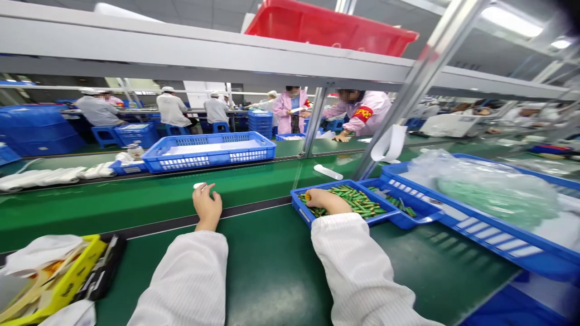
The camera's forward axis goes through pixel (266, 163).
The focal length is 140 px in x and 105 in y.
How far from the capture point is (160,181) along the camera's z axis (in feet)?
2.167

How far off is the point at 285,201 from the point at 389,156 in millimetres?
353

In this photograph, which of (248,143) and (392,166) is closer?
(392,166)

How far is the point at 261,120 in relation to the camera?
122.09 inches

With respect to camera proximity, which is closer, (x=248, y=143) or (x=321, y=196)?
(x=321, y=196)

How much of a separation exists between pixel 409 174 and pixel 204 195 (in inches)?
30.60

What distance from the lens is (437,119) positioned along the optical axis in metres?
1.707

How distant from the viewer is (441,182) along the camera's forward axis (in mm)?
525

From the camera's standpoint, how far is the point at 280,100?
5.801 feet

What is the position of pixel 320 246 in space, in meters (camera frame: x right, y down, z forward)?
(0.095, 0.196, 0.251)

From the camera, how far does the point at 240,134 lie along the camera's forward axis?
1041mm

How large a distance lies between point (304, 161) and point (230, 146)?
0.544 metres

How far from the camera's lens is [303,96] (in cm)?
180.0

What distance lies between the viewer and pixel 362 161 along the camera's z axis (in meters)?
0.501

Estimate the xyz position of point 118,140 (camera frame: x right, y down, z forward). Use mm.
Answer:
(-2857, -587, 2714)

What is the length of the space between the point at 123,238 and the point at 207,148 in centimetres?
72.6

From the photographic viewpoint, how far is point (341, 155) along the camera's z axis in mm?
1542

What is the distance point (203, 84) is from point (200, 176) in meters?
4.862

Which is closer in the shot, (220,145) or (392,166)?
(392,166)

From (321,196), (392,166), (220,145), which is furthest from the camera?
(220,145)

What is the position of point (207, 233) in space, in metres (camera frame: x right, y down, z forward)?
(-0.129, 0.199, 0.302)

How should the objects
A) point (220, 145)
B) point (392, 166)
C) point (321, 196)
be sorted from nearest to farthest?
point (321, 196), point (392, 166), point (220, 145)

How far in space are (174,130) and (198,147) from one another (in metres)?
3.133
